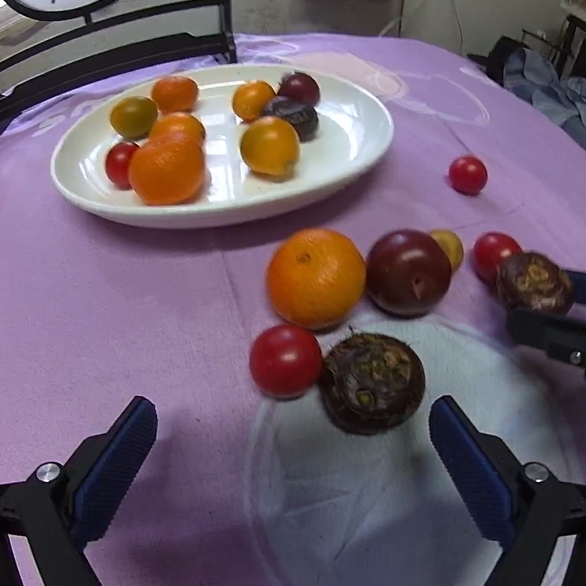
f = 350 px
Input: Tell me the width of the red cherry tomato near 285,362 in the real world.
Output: Approximately 27 mm.
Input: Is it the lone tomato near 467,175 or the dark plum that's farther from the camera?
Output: The lone tomato.
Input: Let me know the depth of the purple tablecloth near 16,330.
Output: Approximately 146 mm.
